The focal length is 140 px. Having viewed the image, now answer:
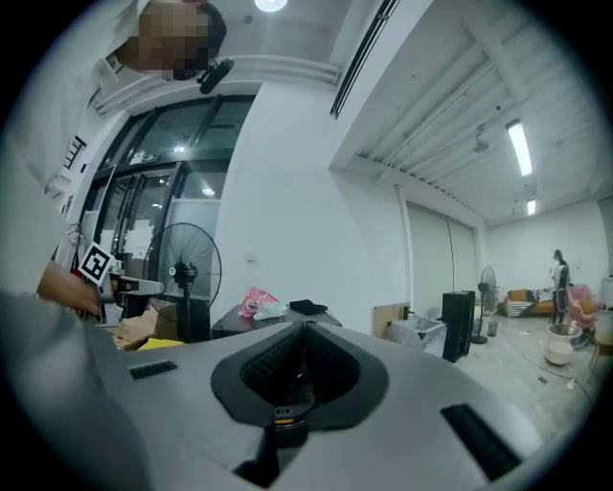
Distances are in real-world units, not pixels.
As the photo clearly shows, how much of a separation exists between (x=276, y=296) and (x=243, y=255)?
0.512 m

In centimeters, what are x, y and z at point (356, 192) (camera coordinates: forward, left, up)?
(178.4, -62.3, 75.4)

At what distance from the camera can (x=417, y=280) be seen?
6.815ft

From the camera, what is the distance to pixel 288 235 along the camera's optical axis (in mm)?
1483

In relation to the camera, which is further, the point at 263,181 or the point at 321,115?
the point at 321,115

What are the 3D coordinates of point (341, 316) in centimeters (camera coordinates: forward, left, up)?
(149.0, -35.2, -72.9)

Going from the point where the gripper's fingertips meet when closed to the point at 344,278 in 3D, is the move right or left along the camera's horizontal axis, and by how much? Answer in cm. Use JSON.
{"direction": "right", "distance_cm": 39.4}

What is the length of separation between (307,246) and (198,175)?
6.519 ft

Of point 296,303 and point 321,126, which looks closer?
point 296,303

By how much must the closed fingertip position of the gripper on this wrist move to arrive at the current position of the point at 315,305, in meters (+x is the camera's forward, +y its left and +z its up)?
(0.910, -0.054, -0.348)

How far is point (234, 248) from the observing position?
1335 millimetres

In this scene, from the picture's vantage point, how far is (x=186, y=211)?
1581 millimetres

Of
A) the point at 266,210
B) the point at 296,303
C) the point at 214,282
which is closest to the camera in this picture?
the point at 296,303

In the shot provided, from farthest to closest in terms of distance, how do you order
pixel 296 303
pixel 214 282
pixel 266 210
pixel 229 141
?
1. pixel 229 141
2. pixel 266 210
3. pixel 214 282
4. pixel 296 303

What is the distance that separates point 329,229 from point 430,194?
2254 millimetres

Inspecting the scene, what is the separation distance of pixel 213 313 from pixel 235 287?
343 mm

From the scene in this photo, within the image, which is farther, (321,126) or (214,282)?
(321,126)

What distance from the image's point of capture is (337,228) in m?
1.630

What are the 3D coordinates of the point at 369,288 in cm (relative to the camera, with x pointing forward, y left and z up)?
(162.1, -70.8, -45.0)

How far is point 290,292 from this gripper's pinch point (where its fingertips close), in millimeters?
1360

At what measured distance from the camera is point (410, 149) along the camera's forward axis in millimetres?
1474

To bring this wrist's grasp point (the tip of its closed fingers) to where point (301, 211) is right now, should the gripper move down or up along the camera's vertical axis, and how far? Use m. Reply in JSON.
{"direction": "up", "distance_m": 0.472}

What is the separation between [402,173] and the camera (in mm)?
1986

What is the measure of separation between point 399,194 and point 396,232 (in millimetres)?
674

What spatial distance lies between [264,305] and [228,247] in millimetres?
889

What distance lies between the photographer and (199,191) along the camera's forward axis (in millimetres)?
1713

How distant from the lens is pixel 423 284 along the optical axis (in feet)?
6.939
